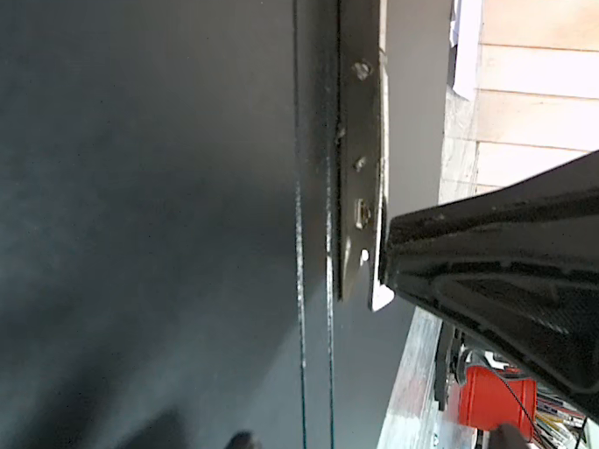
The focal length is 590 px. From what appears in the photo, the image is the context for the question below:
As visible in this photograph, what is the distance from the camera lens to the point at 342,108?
0.487 ft

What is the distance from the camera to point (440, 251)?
0.156m

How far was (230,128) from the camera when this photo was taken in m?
0.099

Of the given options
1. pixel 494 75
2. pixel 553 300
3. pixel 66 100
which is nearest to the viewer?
pixel 66 100

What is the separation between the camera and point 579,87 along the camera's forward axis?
30.62 inches

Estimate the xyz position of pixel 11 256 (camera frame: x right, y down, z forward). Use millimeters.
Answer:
(-27, 2, 62)

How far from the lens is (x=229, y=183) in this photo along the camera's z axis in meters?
0.102

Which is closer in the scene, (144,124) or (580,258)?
(144,124)

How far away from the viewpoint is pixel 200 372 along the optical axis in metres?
0.104

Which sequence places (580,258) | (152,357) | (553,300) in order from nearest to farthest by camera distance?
1. (152,357)
2. (580,258)
3. (553,300)

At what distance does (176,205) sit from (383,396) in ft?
0.654

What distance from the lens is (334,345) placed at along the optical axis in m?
0.179

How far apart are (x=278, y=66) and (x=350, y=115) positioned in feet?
0.129

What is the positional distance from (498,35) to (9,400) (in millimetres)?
823

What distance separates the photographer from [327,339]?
0.172m

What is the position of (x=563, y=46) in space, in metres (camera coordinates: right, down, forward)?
(0.370, -0.231, 0.758)

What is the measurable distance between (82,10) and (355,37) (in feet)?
0.284

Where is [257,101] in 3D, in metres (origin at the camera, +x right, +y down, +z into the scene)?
(-0.007, -0.021, 0.106)

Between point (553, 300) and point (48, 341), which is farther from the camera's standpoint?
point (553, 300)

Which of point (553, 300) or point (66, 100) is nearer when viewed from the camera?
point (66, 100)

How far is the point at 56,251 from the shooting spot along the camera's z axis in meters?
0.067

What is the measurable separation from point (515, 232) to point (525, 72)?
0.726 m

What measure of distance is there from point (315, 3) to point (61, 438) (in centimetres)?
8.9
